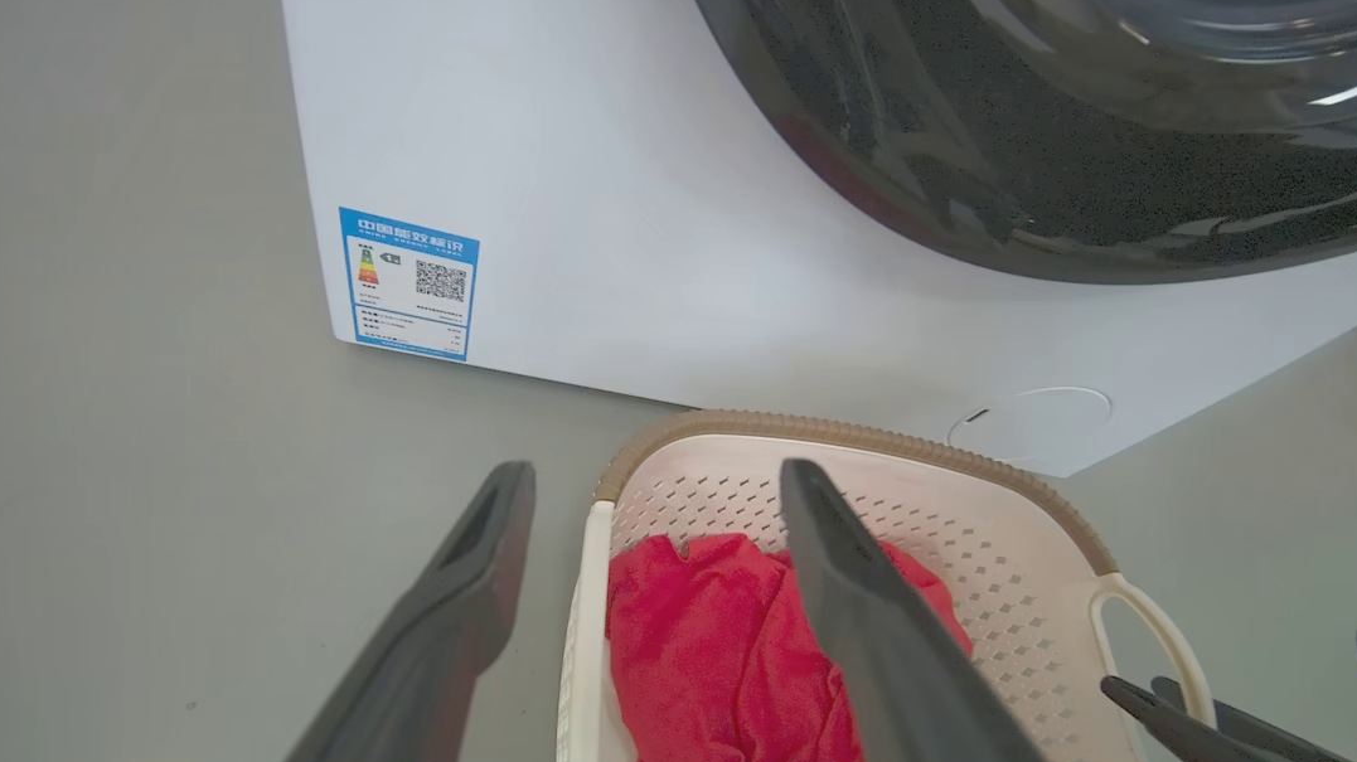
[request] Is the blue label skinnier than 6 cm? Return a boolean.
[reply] false
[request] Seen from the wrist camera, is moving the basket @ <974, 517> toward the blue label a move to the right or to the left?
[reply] left
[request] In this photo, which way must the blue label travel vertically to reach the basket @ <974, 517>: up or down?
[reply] down
